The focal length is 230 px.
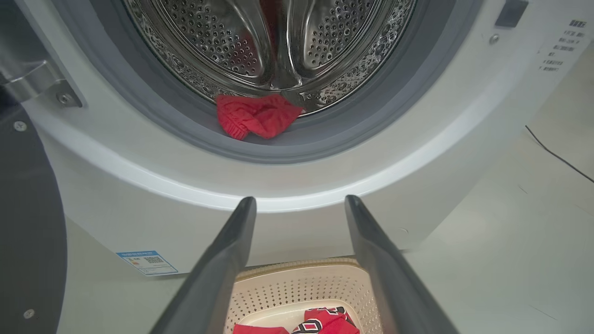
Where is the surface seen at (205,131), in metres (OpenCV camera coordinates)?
(-0.094, -0.050, 0.234)

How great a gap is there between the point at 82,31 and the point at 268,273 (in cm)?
32.1

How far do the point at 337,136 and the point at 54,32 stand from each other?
0.833 ft

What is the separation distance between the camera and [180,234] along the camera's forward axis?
1.065 feet

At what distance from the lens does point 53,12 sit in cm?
14.1

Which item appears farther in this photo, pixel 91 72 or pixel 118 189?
pixel 118 189

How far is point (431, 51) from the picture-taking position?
7.61 inches

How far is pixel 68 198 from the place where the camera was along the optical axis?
0.258 metres

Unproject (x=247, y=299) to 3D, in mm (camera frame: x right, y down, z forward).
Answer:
(-79, 194, 362)

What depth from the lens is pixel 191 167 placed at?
0.258 m

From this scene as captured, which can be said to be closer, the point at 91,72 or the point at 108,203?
the point at 91,72

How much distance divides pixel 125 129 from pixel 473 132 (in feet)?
1.205

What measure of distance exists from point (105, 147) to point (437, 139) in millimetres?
351

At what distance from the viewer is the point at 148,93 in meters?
0.195

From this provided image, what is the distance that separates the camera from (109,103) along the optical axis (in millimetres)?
196

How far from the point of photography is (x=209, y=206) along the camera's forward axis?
0.284m

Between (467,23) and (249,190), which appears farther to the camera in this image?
(249,190)

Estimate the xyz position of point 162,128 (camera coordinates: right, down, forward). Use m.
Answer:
(-0.132, -0.050, 0.222)

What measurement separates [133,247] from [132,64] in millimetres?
283

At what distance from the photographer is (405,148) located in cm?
26.3

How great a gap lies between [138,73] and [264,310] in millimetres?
396
